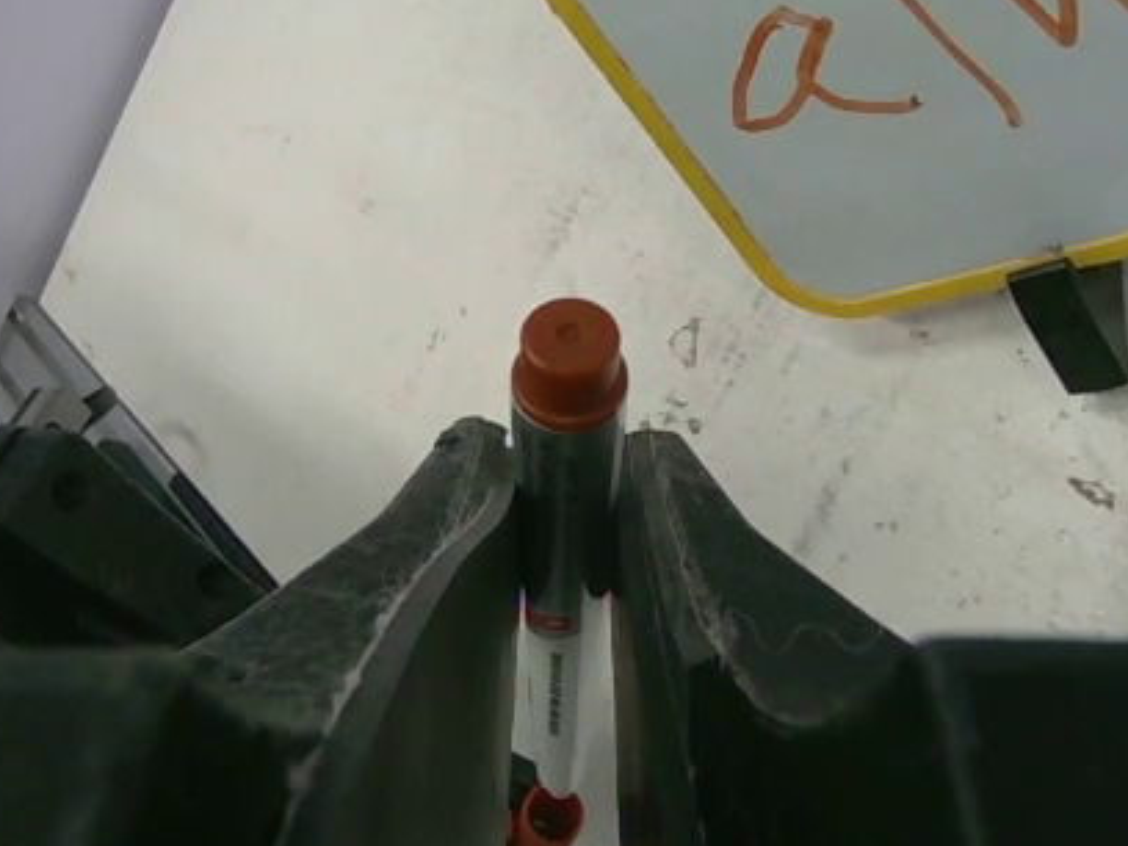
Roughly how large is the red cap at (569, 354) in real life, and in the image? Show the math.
Physical span ≈ 1.2 cm
Opposite edges: (569, 299), (569, 429)
Span in the image = 429 − 299 = 130 px
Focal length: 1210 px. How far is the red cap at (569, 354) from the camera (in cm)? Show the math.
Depth = focal length × physical span ÷ span in the image = 1210 × 1.2 ÷ 130 = 11.2 cm
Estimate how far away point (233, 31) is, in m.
0.618
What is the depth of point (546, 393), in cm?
10.9
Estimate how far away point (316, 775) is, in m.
0.044
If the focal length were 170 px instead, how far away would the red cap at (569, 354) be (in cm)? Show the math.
Depth = focal length × physical span ÷ span in the image = 170 × 1.2 ÷ 130 = 1.6 cm
